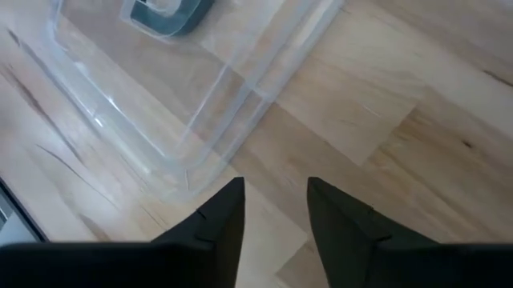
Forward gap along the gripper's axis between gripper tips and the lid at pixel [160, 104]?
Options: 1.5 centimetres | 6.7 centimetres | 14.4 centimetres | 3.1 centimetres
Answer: 6.7 centimetres
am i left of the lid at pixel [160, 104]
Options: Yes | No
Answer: No
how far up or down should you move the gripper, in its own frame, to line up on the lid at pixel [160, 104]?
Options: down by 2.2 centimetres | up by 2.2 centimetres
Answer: up by 2.2 centimetres
